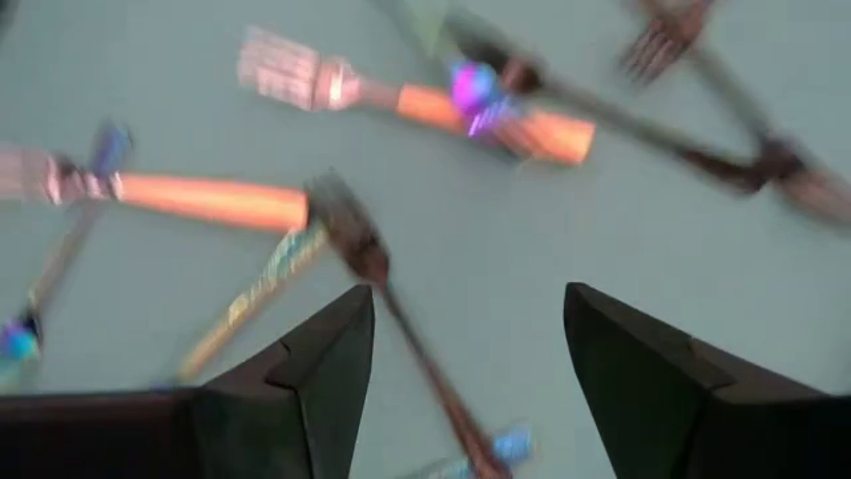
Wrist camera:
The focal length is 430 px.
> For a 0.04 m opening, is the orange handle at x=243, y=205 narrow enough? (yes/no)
yes
